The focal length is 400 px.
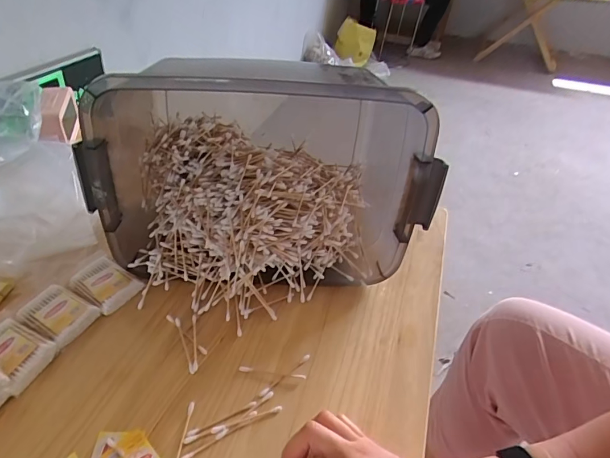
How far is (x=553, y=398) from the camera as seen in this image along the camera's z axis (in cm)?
45.4

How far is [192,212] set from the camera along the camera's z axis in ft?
1.65

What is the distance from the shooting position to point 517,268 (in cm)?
143.1

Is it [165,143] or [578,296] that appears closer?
[165,143]

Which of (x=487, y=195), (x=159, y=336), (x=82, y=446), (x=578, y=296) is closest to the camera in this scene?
(x=82, y=446)

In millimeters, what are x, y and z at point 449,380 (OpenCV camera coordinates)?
(213, 225, 621)

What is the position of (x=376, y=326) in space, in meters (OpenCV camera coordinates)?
(0.085, 0.118, 0.501)

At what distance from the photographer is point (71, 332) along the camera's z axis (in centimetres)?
42.9

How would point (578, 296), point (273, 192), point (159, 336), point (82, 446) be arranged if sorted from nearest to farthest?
point (82, 446) < point (159, 336) < point (273, 192) < point (578, 296)

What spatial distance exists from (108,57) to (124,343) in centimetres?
93.6

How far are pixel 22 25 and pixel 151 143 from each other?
494mm

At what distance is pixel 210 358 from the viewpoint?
44.0cm

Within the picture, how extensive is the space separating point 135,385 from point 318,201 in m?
0.30

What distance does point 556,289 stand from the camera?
137.3 cm

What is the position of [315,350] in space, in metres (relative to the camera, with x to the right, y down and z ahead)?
(0.011, 0.137, 0.459)

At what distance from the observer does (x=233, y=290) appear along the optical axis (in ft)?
1.63

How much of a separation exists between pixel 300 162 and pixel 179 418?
36.3 centimetres

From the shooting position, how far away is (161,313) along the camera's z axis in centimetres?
47.7

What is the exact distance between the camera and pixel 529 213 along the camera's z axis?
1684 millimetres

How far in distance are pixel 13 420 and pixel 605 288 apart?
5.212 feet

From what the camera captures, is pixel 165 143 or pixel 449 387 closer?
pixel 165 143

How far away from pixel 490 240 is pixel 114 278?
4.588ft

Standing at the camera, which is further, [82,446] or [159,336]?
[159,336]
